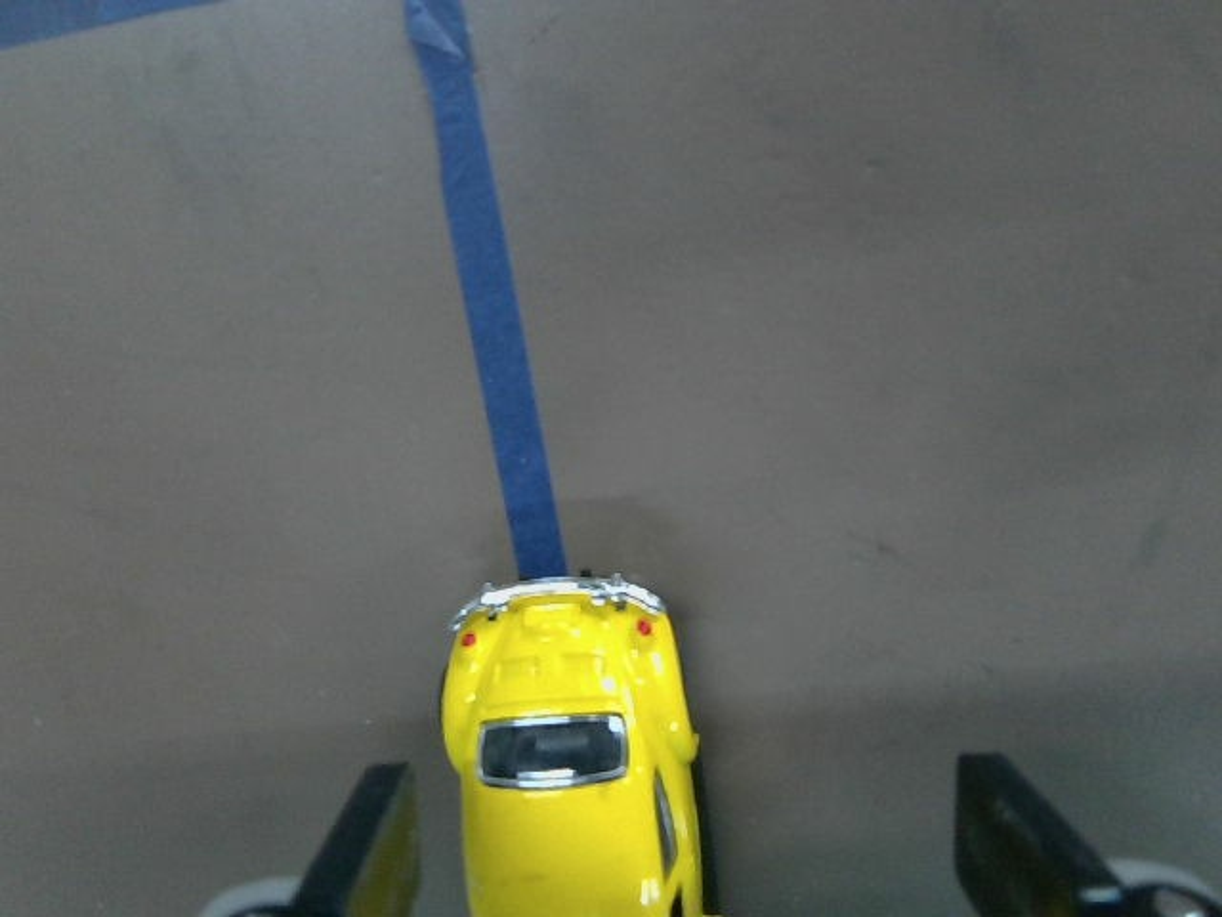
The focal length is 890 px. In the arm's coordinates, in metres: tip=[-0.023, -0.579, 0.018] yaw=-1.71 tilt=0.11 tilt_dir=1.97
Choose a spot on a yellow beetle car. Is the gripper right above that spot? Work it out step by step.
Yellow beetle car: pixel (566, 726)
Spot straight below the gripper: (680, 778)
Error right in the image ≈ -0.019 m
Error up in the image ≈ 0.013 m
Image right, in the arm's axes = (cos(yaw), sin(yaw)) = (cos(-1.71), sin(-1.71)) = (-0.139, -0.990)
Image up, in the arm's axes = (-sin(yaw), cos(yaw)) = (0.990, -0.139)
Move = error right × image right + error up × image up = -0.019 × (-0.139, -0.990) + 0.013 × (0.990, -0.139) = (0.016, 0.017) m
Target = tip + move = (-0.023, -0.579) + (0.016, 0.017) = (-0.007, -0.562) m
Length of the move = √(0.016² + 0.017²) = 0.023 m
Lined up (within 0.02 m)? 0.023 ≥ 0.02, so no
